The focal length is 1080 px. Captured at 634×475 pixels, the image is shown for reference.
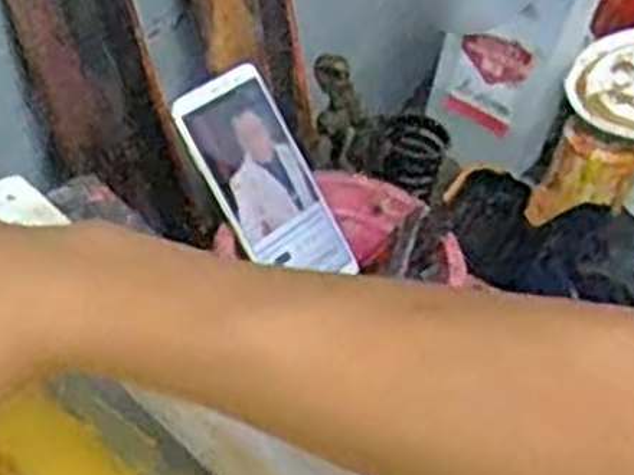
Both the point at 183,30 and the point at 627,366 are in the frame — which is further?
the point at 183,30

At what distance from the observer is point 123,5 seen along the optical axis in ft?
2.315

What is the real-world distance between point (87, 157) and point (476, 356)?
445 mm

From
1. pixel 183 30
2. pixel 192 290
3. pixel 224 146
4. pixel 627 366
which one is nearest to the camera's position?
pixel 627 366

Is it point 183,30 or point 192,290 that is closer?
point 192,290

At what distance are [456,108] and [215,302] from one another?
2.043 ft

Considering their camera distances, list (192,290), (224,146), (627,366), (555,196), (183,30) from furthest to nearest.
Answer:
(555,196), (183,30), (224,146), (192,290), (627,366)

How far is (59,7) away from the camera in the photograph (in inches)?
25.72

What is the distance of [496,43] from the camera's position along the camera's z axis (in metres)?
0.892

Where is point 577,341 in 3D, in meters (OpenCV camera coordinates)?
(0.069, 0.028, 0.293)

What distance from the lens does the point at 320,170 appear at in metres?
0.770

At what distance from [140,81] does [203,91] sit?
0.068 meters

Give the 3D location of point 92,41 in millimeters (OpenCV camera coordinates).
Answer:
(-141, -124, 674)

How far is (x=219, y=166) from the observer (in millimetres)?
670

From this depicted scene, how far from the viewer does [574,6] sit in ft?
2.829

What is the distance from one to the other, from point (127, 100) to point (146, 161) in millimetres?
44

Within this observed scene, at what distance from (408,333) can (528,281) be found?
55.3cm

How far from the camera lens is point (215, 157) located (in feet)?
2.193

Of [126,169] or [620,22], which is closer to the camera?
[126,169]

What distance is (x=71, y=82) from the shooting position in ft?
2.198

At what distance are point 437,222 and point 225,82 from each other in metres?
0.159

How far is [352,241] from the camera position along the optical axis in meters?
0.724

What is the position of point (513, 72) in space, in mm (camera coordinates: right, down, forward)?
(155, -131, 882)
